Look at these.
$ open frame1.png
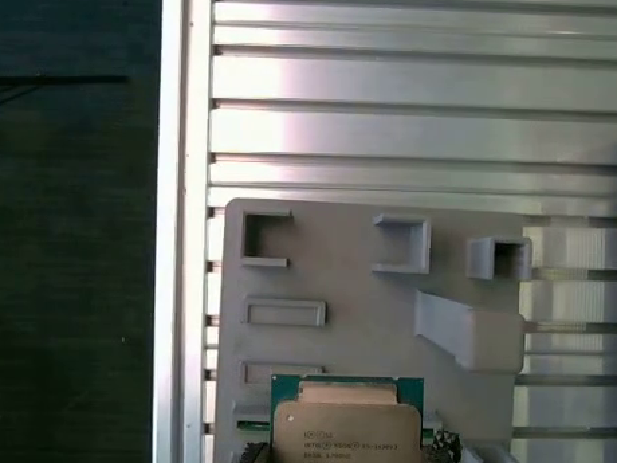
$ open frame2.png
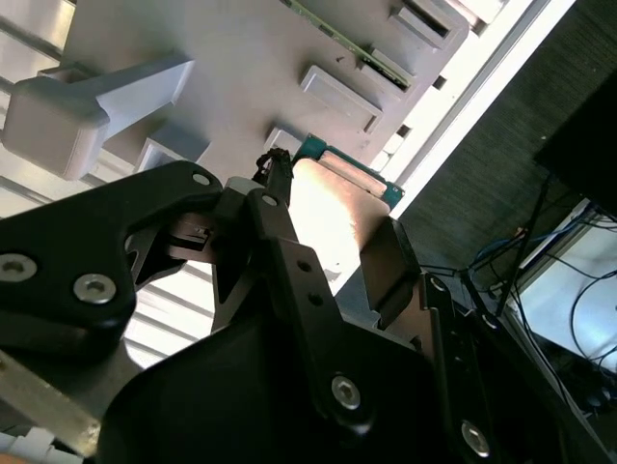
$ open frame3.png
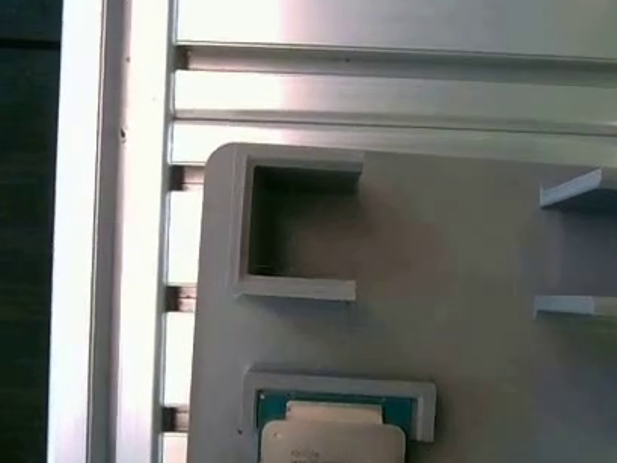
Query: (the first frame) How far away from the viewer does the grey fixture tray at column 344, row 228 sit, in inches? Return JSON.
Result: {"answer_in": 15.2}
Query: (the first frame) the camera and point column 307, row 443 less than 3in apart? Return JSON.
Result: {"answer": false}
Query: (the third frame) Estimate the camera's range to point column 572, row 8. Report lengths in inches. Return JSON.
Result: {"answer_in": 8.0}
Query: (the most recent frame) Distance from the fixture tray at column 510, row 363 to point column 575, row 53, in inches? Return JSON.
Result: {"answer_in": 4.2}
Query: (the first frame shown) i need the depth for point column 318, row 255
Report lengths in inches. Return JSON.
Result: {"answer_in": 15.2}
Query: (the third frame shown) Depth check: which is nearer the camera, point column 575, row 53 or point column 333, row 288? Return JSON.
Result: {"answer": "point column 333, row 288"}
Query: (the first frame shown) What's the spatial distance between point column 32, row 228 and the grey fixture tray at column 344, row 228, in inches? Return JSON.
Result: {"answer_in": 41.9}
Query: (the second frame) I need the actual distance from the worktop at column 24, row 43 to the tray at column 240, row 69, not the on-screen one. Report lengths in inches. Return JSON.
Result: {"answer_in": 5.8}
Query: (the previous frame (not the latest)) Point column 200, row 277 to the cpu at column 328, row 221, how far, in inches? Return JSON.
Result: {"answer_in": 9.0}
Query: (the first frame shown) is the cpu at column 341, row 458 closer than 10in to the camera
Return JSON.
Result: {"answer": true}
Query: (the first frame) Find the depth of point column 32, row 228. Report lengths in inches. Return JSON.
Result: {"answer_in": 48.1}
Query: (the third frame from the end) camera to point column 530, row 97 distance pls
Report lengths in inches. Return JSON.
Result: {"answer_in": 15.7}
